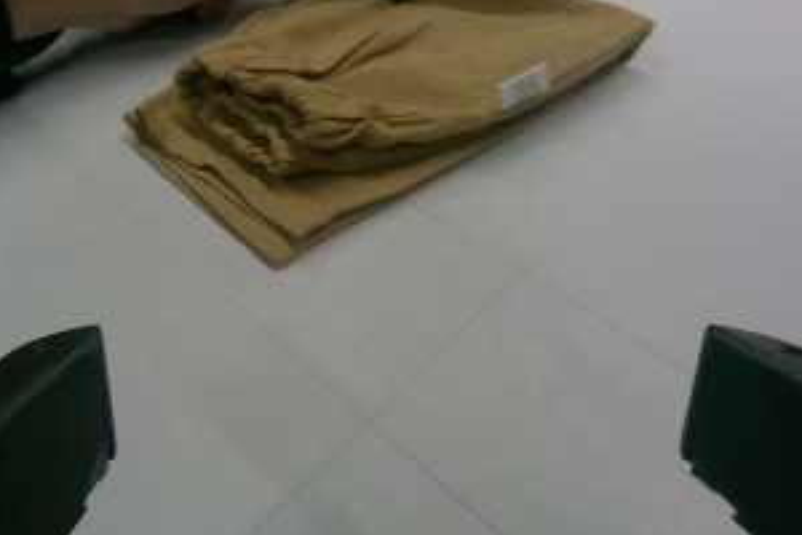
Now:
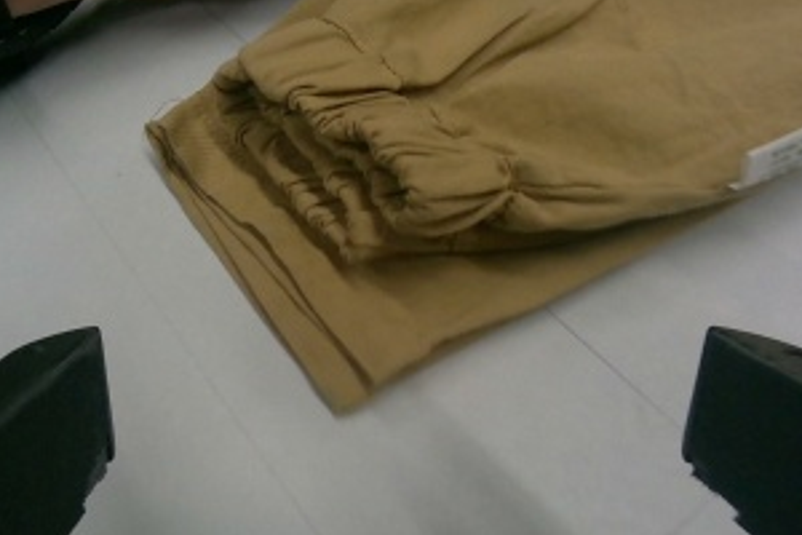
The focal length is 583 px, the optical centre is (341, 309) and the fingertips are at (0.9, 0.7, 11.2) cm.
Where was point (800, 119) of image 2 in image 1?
[528, 68]
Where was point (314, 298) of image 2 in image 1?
[253, 201]
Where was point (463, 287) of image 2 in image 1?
[350, 188]
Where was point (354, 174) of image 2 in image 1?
[273, 119]
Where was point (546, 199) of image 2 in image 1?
[392, 124]
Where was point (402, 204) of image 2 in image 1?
[304, 125]
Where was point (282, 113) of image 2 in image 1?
[223, 95]
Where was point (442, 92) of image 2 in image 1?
[327, 79]
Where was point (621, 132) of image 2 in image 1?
[438, 92]
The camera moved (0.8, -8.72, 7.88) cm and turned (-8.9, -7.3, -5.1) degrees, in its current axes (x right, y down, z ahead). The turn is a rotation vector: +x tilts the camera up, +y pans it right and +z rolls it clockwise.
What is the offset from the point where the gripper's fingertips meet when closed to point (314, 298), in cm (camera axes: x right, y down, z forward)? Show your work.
In image 1: (253, 201)
Lens distortion: small
Without the rotation = (253, 201) rotated by (8.9, 7.3, 5.1) degrees = (340, 101)
Shift in y = 101 − 298 = -197 px
Pixels from centre = 101 − 309 = -208 px
Depth = (focal length × move down − pixels from centre × move ahead) ÷ shift = (583 × (-8.72) − (-208) × 7.88) ÷ (-197) = (-5083.76 − (-1639.04)) ÷ (-197) = -3444.72 ÷ (-197) = 17.5 cm
Right of the camera = (x − centre x) × depth ÷ focal length = (314 − 341) × 17.5 ÷ 583 = -0.8 cm
Down from the camera = (y − centre y) × depth ÷ focal length = (298 − 309) × 17.5 ÷ 583 = -0.3 cm
From the fingertips = (right, down, depth) − fingertips = (-0.8, -0.3, 17.5) − (0.9, 0.7, 11.2) = (-1.7, -1.0, 6.3) cm
Would closing now pinch that exact spot? no
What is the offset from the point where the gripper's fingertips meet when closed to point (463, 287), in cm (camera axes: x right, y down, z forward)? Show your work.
In image 1: (350, 188)
Lens distortion: small
Without the rotation = (350, 188) rotated by (8.9, 7.3, 5.1) degrees = (443, 92)
Shift in y = 92 − 287 = -195 px
Pixels from centre = 92 − 309 = -217 px
Depth = (focal length × move down − pixels from centre × move ahead) ÷ shift = (583 × (-8.72) − (-217) × 7.88) ÷ (-195) = (-5083.76 − (-1709.96)) ÷ (-195) = -3373.8 ÷ (-195) = 17.3 cm
Right of the camera = (x − centre x) × depth ÷ focal length = (463 − 341) × 17.3 ÷ 583 = 3.6 cm
Down from the camera = (y − centre y) × depth ÷ focal length = (287 − 309) × 17.3 ÷ 583 = -0.7 cm
From the fingertips = (right, down, depth) − fingertips = (3.6, -0.7, 17.3) − (0.9, 0.7, 11.2) = (2.7, -1.4, 6.1) cm
Would closing now pinch that exact spot? no
